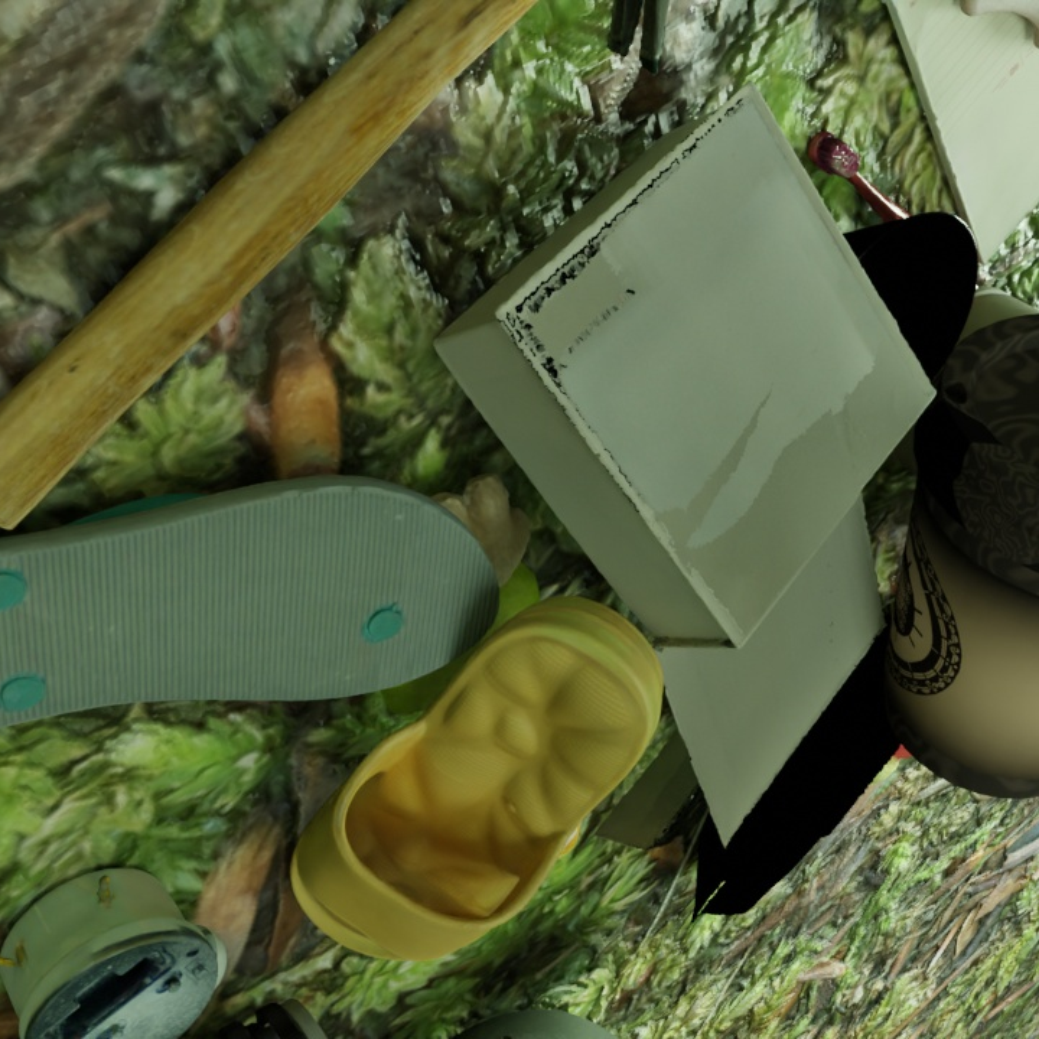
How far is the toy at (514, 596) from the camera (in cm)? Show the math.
Edge pixels: (489, 476), (425, 710)
True span across the view ≈ 11.2 cm
Apparent span = √((489 − 425)² + (710 − 476)²) = 243 px
Focal length ≈ 1320 px
Depth = focal length × true span ÷ apparent span = 1320 × 11.2 ÷ 243 = 60.8 cm
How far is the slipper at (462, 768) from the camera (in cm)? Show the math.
Edge pixels: (626, 620), (346, 948)
True span across the view ≈ 19.1 cm
Apparent span = √((626 − 346)² + (948 − 620)²) = 431 px
Depth = focal length × true span ÷ apparent span = 1320 × 19.1 ÷ 431 = 58.5 cm
